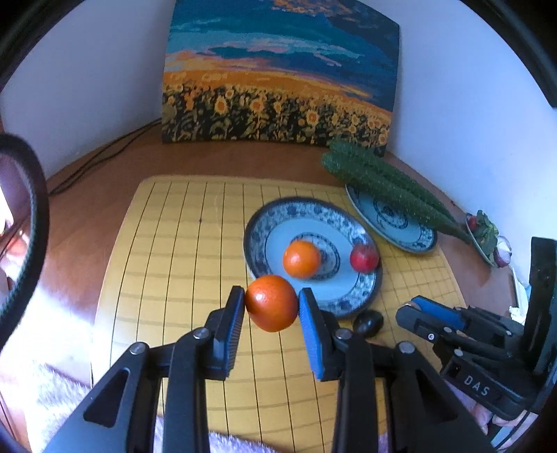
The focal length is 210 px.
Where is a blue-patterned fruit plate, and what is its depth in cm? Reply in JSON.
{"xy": [343, 291], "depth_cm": 19.1}
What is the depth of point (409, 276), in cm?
22.5
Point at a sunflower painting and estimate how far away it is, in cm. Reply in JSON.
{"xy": [298, 71], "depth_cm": 29.7}
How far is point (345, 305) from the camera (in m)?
0.18
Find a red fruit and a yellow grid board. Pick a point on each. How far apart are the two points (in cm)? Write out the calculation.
Red fruit: pixel (364, 257), depth ≈ 19.0 cm
Yellow grid board: pixel (177, 258), depth ≈ 18.5 cm
Difference in the image plane ≈ 17.7 cm
Depth difference = 19.0 − 18.5 = 0.5 cm
Total distance = √(difference in the image plane² + depth difference²) = √(17.7² + 0.5²) = 17.7 cm
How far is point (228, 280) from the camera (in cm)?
18.3
